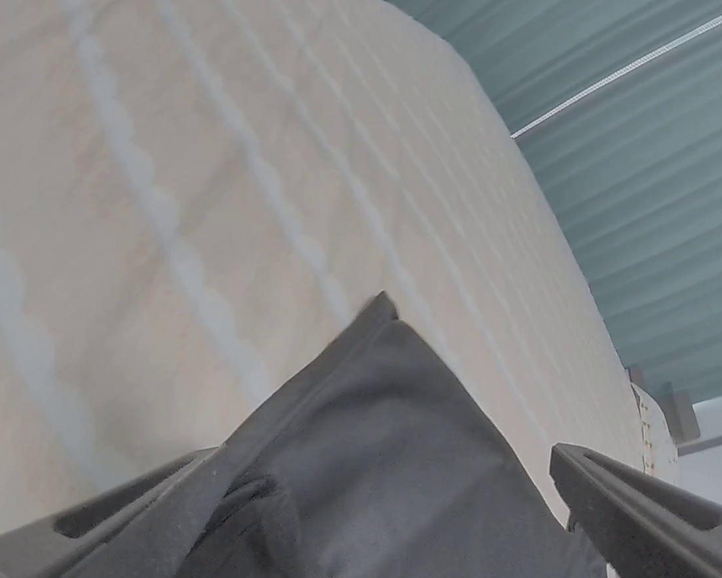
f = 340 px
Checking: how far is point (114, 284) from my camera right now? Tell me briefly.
Looking through the camera, point (114, 284) is about 0.130 m away.
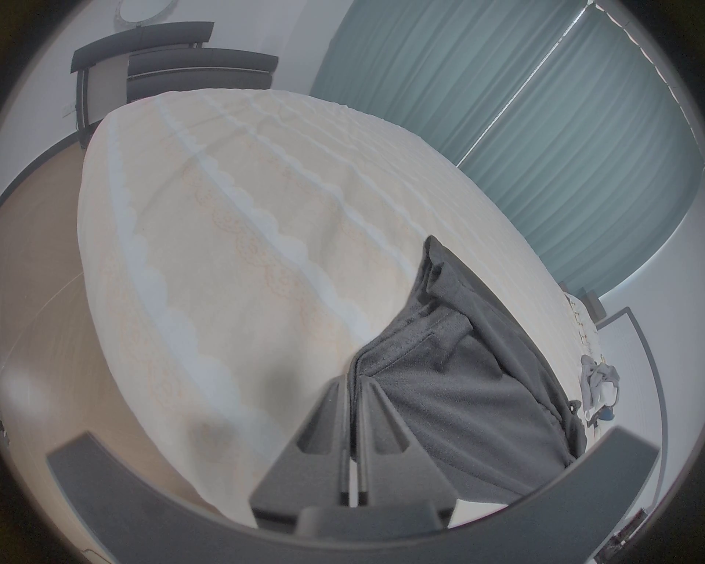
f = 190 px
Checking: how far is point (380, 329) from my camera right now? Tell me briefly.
Looking through the camera, point (380, 329) is about 0.117 m away.
